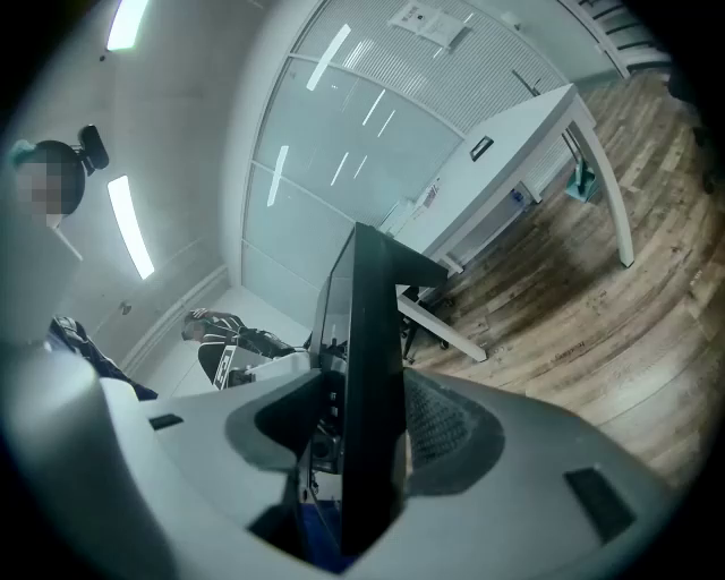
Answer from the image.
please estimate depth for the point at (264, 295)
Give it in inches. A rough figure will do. 107
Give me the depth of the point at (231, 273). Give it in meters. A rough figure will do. 2.62
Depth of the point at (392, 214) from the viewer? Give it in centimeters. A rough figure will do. 111
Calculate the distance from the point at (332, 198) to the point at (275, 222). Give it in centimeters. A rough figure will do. 78
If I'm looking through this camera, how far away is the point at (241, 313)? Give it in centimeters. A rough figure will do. 261
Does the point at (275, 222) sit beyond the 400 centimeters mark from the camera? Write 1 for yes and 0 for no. 0
